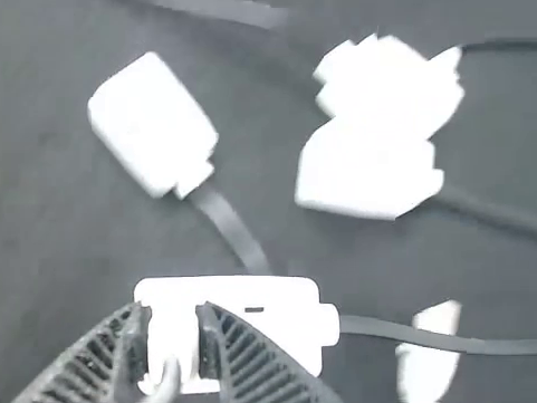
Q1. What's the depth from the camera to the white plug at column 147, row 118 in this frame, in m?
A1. 0.214 metres

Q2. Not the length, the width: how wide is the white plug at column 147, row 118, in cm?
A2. 5.9 centimetres

